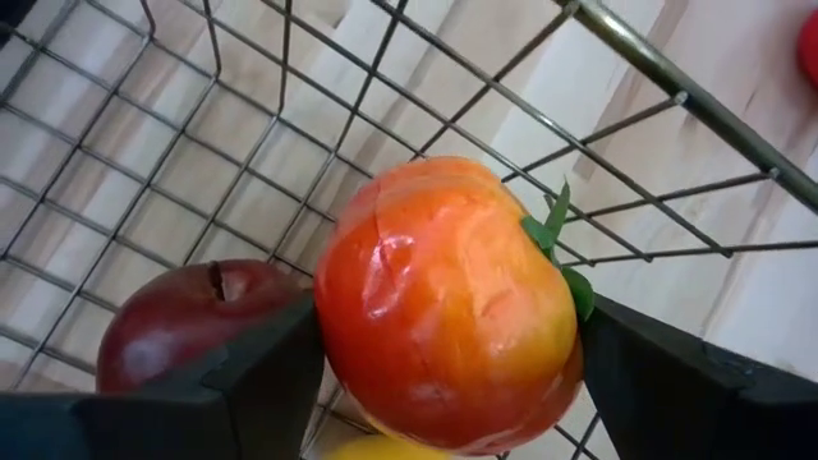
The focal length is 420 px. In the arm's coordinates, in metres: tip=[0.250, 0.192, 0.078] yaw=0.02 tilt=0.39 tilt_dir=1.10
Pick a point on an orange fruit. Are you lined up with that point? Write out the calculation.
Orange fruit: pixel (441, 300)
Going straight down, the gripper lands at: (450, 305)
Offset right in the image ≈ -0.010 m
Offset up in the image ≈ 0.006 m
Image right, in the arm's axes = (cos(yaw), sin(yaw)) = (cos(0.02), sin(0.02)) = (1.000, 0.020)
Image up, in the arm's axes = (-sin(yaw), cos(yaw)) = (-0.020, 1.000)
Move = offset right × image right + offset up × image up = -0.010 × (1.000, 0.020) + 0.006 × (-0.020, 1.000) = (-0.010, 0.006) m
Target = tip + move = (0.250, 0.192) + (-0.010, 0.006) = (0.240, 0.198) m
Distance to move = √((-0.010)² + 0.006²) = 0.012 m
Lined up (within 0.02 m)? 0.012 < 0.02, so yes
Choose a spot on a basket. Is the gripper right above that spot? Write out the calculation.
Basket: pixel (665, 69)
Going straight down, the gripper lands at: (450, 305)
Offset right in the image ≈ 0.032 m
Offset up in the image ≈ 0.051 m
Image right, in the arm's axes = (cos(yaw), sin(yaw)) = (cos(0.02), sin(0.02)) = (1.000, 0.020)
Image up, in the arm's axes = (-sin(yaw), cos(yaw)) = (-0.020, 1.000)
Move = offset right × image right + offset up × image up = 0.032 × (1.000, 0.020) + 0.051 × (-0.020, 1.000) = (0.031, 0.052) m
Target = tip + move = (0.250, 0.192) + (0.031, 0.052) = (0.281, 0.244) m
Distance to move = √(0.031² + 0.052²) = 0.061 m
Lined up (within 0.02 m)? 0.061 ≥ 0.02, so no
